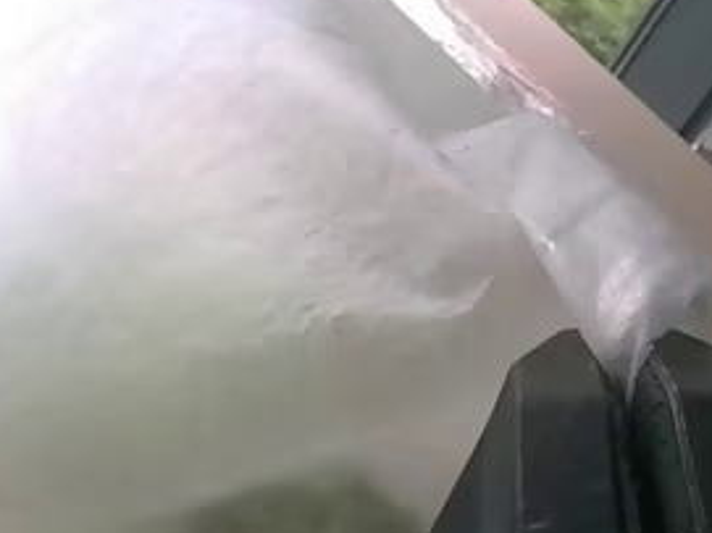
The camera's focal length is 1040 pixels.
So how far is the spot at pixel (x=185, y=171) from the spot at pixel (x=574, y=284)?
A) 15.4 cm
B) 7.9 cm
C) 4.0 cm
C) 4.0 cm

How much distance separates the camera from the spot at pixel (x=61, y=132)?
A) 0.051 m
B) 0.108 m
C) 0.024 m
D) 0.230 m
B) 0.108 m

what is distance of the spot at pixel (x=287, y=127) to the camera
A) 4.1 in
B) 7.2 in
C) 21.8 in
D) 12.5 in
A) 4.1 in

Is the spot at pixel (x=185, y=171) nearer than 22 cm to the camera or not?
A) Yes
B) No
A) Yes

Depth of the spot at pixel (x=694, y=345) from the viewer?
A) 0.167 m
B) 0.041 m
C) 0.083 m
C) 0.083 m

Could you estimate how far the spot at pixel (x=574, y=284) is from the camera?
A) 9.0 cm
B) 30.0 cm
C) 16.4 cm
A) 9.0 cm

